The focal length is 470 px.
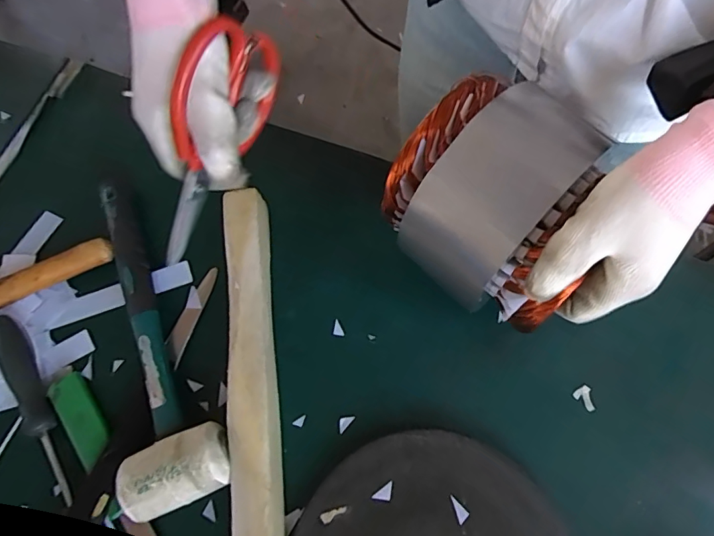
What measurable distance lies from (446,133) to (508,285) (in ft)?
0.350

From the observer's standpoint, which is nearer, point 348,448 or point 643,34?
point 643,34

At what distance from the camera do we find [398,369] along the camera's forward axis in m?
0.387

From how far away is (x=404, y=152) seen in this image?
1.009ft

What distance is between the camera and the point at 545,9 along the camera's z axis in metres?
0.292

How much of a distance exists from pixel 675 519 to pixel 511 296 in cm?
21.0

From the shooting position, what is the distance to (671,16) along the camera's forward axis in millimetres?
255

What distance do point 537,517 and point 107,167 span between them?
486mm

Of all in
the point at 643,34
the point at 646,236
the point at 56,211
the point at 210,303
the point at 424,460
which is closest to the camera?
the point at 646,236

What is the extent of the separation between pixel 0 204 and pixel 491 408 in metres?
0.472

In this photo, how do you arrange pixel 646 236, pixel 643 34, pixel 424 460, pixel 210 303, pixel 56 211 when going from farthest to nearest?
1. pixel 56 211
2. pixel 210 303
3. pixel 424 460
4. pixel 643 34
5. pixel 646 236

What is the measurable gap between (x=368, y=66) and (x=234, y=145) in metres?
1.142

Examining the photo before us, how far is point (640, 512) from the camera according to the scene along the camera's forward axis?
12.79 inches

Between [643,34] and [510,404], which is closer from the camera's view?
[643,34]

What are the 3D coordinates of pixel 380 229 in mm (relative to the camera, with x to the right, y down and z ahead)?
(23, -34, 424)

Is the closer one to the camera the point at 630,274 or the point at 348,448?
the point at 630,274

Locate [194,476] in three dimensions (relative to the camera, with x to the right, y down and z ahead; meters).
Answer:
(-0.109, 0.142, 0.331)

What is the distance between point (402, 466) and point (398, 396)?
0.175ft

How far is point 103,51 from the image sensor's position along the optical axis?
4.959 feet

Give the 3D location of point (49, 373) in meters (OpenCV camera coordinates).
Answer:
(-0.250, 0.087, 0.409)

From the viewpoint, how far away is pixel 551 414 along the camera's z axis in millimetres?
359

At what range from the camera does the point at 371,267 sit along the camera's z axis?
0.415 metres

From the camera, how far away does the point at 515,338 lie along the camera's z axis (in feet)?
1.288
